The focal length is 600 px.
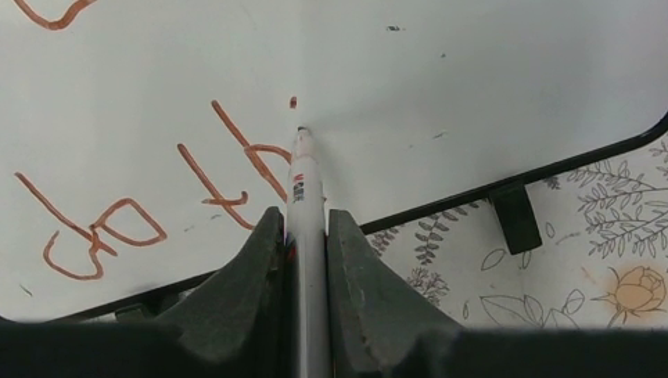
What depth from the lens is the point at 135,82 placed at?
0.195m

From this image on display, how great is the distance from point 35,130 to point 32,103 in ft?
0.037

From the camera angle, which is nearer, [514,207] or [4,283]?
[514,207]

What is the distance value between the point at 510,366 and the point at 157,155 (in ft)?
0.645

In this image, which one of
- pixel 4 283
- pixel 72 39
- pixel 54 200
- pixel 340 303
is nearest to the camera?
pixel 340 303

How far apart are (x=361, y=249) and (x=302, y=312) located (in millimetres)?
17

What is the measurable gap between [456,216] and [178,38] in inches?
5.53

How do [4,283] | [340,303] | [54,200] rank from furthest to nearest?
[4,283] → [54,200] → [340,303]

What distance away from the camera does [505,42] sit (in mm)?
195

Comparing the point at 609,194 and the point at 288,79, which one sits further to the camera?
the point at 609,194

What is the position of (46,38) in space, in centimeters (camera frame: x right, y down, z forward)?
(-9.1, -4.8, 18.3)

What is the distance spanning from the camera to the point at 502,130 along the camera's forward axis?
217mm

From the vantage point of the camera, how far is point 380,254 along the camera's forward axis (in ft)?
0.871

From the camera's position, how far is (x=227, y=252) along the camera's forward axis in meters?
0.248

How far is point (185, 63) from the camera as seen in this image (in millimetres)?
192

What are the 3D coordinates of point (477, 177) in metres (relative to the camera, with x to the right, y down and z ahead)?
(0.054, -0.005, 0.231)

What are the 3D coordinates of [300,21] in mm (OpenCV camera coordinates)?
(-11, -53, 186)

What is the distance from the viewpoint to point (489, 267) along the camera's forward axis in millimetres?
254

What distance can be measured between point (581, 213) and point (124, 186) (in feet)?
0.600

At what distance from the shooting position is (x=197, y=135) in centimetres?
21.0

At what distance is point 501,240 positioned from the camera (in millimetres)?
255

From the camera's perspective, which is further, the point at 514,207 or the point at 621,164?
the point at 621,164

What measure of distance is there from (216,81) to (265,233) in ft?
0.292
